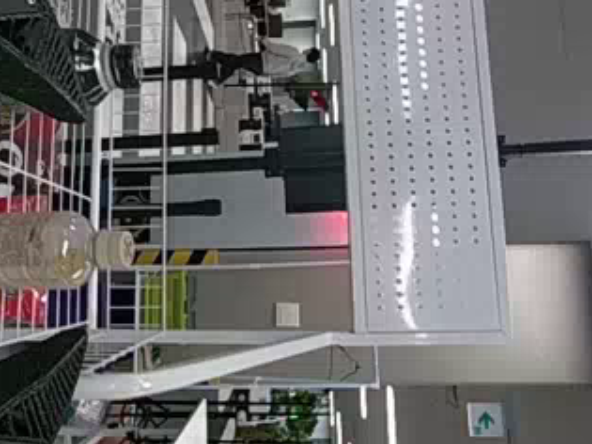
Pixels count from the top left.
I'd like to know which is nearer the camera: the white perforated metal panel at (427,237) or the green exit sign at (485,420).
The white perforated metal panel.
